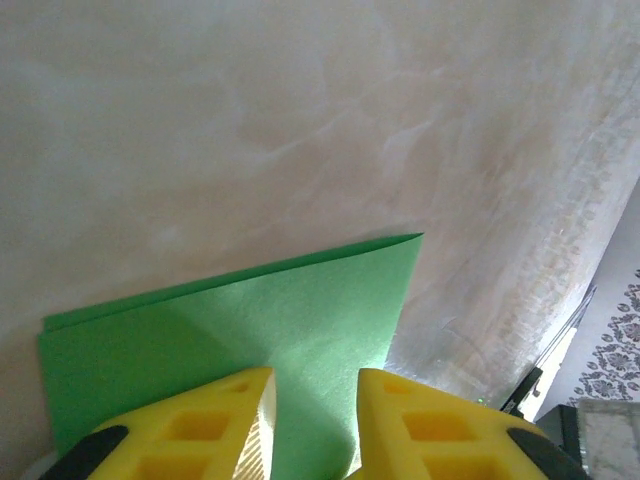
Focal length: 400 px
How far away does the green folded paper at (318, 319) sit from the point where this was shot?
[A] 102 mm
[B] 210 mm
[A] 102 mm
